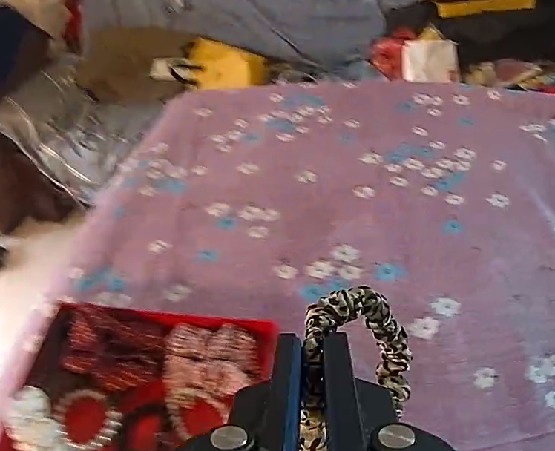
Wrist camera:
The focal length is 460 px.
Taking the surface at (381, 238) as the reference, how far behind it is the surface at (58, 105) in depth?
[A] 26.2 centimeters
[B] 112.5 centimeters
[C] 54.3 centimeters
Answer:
B
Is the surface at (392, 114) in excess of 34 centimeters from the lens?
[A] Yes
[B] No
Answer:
A
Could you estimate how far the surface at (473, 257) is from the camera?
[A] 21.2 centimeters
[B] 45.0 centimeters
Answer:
B
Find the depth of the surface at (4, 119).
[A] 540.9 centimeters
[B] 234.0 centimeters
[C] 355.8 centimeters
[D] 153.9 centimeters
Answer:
D
